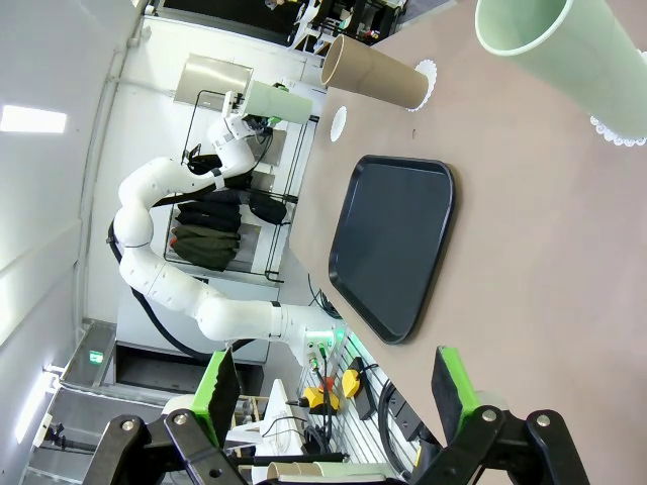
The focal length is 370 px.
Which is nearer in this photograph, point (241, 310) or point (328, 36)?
point (241, 310)

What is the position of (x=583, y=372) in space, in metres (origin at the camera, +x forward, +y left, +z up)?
(0.236, -0.212, -0.095)

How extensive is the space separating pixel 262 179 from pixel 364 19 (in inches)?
87.23

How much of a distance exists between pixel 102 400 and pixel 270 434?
9.347 ft

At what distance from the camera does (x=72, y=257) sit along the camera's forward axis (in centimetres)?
341.8

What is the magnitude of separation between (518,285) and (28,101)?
9.739ft

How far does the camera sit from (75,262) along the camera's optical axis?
11.605 feet

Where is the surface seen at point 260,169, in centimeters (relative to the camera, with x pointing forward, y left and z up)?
(420.8, 75.8, 102.7)

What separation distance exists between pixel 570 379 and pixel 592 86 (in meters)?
0.227

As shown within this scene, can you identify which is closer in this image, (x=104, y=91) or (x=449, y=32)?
(x=449, y=32)

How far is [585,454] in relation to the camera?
0.209 metres

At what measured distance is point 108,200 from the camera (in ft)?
12.473

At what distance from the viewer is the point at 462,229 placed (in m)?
0.419

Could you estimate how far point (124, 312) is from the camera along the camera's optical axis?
3.924 metres

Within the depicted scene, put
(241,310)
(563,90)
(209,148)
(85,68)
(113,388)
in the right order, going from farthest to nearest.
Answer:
1. (209,148)
2. (113,388)
3. (85,68)
4. (241,310)
5. (563,90)

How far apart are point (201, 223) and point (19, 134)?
7.445ft

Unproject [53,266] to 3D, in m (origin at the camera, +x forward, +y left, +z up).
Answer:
(2.891, 2.652, -0.099)

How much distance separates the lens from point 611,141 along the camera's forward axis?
237 mm

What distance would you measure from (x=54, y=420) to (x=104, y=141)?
121.25 inches

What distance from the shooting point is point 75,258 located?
3.516m

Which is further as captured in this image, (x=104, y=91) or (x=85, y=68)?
(x=104, y=91)

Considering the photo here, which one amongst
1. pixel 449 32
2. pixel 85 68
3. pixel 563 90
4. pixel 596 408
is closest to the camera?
pixel 563 90

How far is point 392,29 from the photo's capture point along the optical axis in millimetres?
2640
